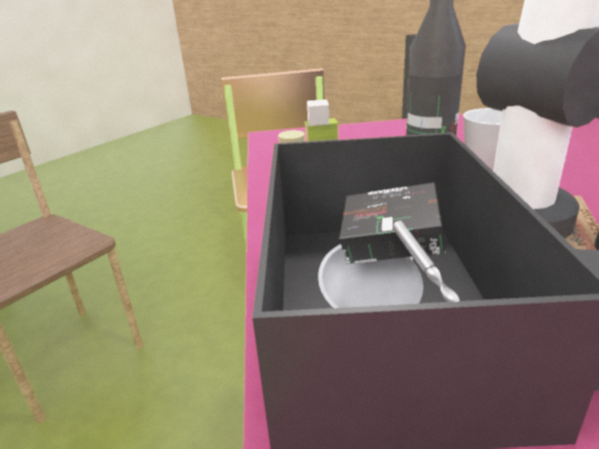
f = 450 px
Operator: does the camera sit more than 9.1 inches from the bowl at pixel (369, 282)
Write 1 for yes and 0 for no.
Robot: 1
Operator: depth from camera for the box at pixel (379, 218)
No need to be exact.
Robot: Roughly 15 inches.
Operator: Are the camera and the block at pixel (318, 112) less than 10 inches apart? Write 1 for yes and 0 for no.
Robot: 0
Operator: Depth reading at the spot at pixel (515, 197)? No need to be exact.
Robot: Roughly 14 inches.
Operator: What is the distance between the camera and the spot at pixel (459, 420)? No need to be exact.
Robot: Roughly 11 inches.
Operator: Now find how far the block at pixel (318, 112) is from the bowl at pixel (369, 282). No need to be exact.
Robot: Roughly 15 inches.
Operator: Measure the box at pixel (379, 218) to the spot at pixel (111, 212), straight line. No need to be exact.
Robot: Roughly 105 inches.
